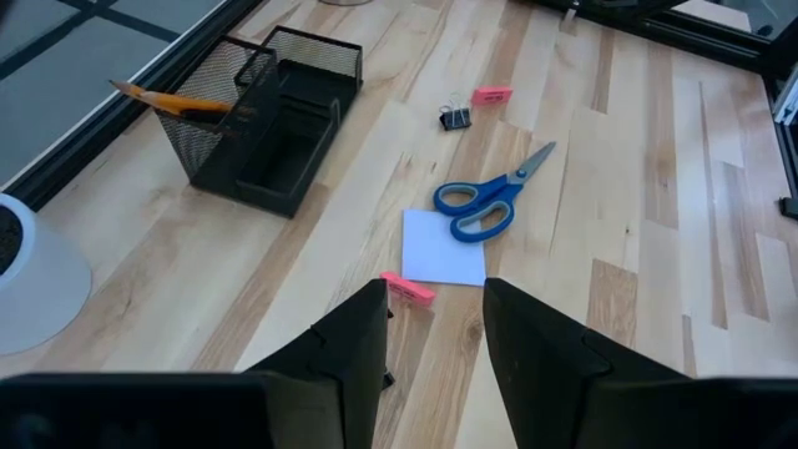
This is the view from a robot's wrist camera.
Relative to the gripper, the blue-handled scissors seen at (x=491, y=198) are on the right.
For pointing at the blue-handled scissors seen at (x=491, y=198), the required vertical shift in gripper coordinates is down.
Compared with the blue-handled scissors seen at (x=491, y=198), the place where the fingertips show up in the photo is lower.
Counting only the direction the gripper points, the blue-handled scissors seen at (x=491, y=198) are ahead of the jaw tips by 29.9 centimetres.
